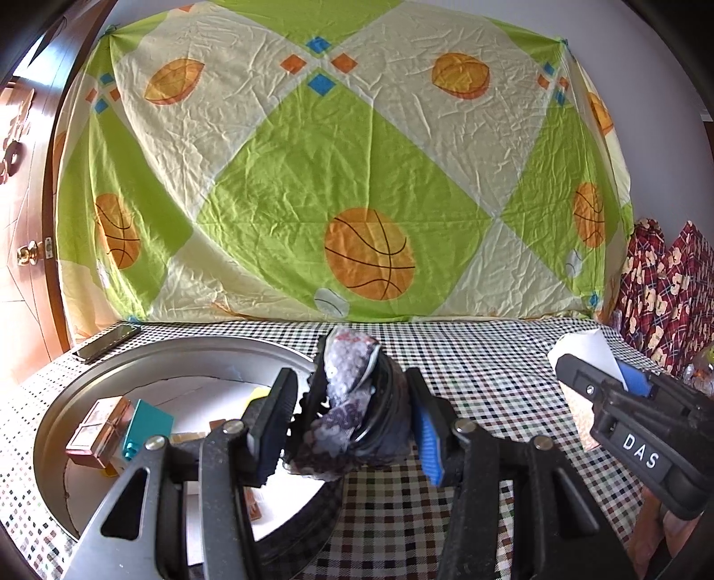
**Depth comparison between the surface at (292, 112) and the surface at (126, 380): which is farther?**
Probably the surface at (292, 112).

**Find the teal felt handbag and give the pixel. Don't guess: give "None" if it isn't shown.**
None

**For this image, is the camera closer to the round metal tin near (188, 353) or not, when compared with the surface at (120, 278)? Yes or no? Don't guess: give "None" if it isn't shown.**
Yes

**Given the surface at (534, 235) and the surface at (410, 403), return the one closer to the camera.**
The surface at (410, 403) is closer.

